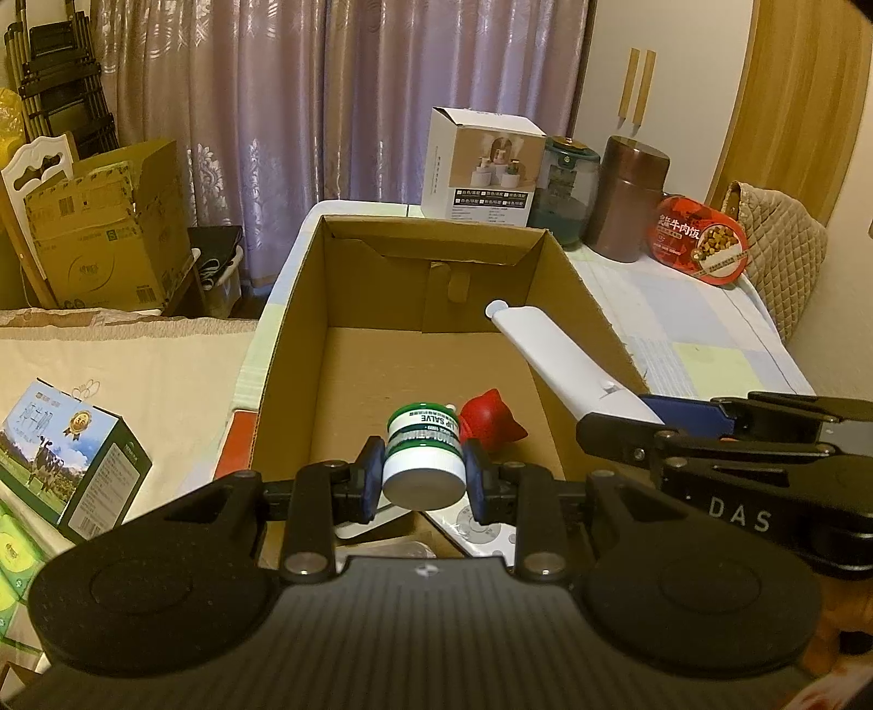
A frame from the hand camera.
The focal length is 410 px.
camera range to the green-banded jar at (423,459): 13 cm.
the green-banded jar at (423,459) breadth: 3 cm.
